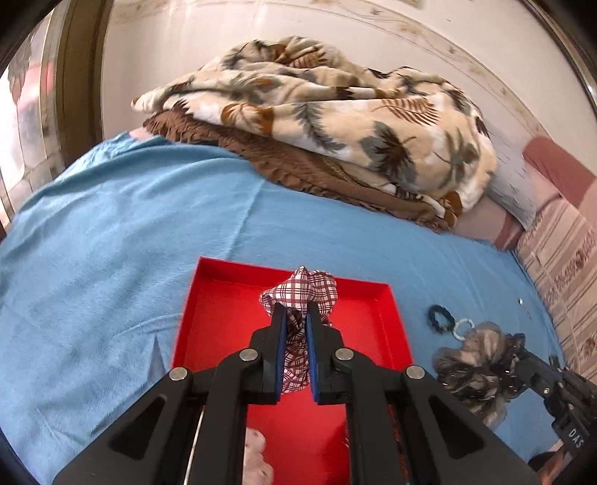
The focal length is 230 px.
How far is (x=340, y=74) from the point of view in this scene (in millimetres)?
438

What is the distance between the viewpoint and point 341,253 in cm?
35.7

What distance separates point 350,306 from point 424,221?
37.6 centimetres

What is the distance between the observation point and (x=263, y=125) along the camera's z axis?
1.274 feet

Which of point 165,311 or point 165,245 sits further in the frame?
point 165,245

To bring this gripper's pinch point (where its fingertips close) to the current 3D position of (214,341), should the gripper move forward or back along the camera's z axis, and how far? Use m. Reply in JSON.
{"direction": "forward", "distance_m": 0.072}

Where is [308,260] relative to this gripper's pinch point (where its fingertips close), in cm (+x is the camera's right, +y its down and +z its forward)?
(1.6, -2.0, 19.5)

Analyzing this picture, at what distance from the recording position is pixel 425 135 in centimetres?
38.2

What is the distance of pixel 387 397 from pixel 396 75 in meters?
0.747

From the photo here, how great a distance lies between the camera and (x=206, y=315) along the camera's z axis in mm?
219

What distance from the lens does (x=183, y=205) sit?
0.338 m

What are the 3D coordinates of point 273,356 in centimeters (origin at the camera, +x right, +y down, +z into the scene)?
(-0.9, 3.9, 7.9)

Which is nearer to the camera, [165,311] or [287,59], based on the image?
[165,311]

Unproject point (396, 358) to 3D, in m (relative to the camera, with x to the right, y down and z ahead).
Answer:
(0.116, 0.127, 0.230)

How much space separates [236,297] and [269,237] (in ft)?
0.397

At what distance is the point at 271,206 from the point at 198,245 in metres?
0.156

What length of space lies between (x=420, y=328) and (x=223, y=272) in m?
0.278

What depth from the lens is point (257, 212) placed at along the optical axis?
37.6 cm

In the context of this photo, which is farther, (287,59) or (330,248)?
(287,59)

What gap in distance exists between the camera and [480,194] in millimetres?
424

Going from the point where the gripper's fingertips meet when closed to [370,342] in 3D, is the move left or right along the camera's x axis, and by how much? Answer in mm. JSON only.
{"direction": "right", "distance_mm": 88}

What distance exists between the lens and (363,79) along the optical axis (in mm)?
518

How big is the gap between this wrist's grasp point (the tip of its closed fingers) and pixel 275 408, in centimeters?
11.7

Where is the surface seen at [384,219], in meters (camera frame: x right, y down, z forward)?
(0.193, -0.067, 0.477)

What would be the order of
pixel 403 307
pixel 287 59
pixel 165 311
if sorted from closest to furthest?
pixel 165 311
pixel 403 307
pixel 287 59

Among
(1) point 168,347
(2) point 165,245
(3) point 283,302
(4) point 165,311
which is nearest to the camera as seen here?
(3) point 283,302

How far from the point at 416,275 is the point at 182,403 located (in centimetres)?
39.8
